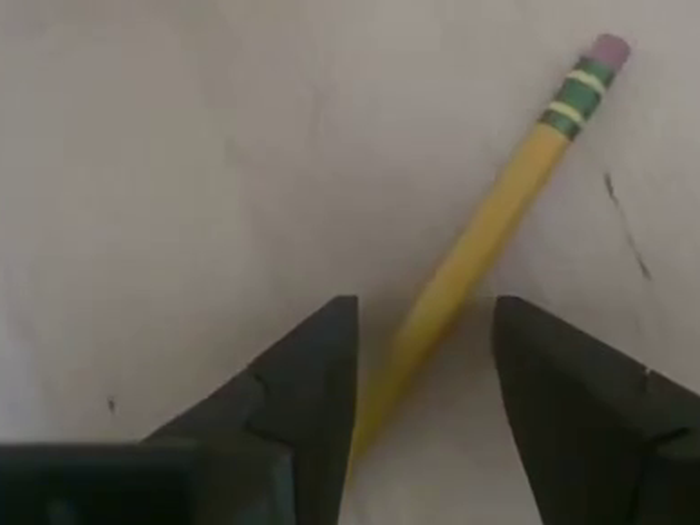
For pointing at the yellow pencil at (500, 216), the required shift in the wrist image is up.
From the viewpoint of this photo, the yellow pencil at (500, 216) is 9.4 centimetres away.
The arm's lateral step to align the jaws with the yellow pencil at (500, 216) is 0.9 centimetres right.
